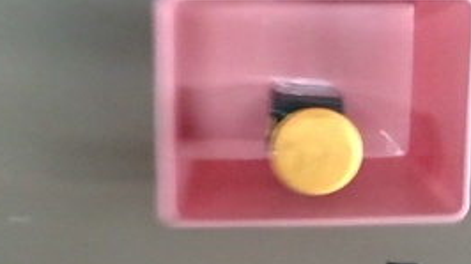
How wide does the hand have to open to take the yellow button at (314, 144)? About 4.1 cm.
